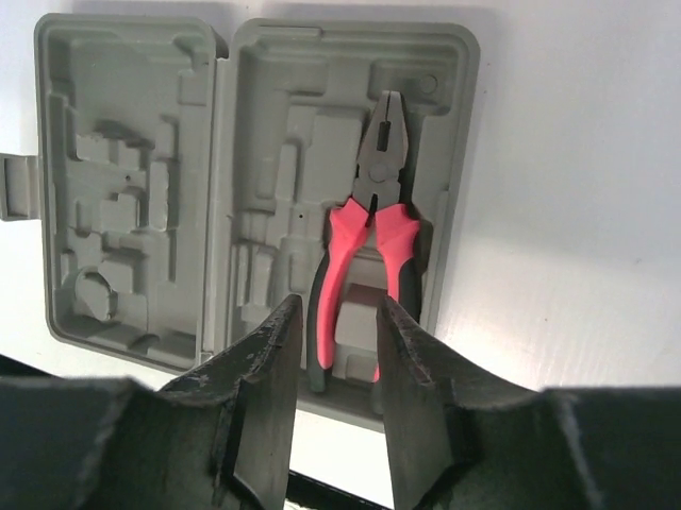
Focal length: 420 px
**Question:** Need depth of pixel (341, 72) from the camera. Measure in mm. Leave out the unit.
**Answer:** 208

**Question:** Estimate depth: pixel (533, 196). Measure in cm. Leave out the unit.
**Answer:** 20.2

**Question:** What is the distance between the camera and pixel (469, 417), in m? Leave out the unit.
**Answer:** 0.045

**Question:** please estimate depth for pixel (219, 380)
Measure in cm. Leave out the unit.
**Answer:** 7.6

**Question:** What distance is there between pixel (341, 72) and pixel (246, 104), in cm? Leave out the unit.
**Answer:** 5.3

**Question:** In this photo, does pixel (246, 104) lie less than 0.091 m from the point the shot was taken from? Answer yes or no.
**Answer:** no

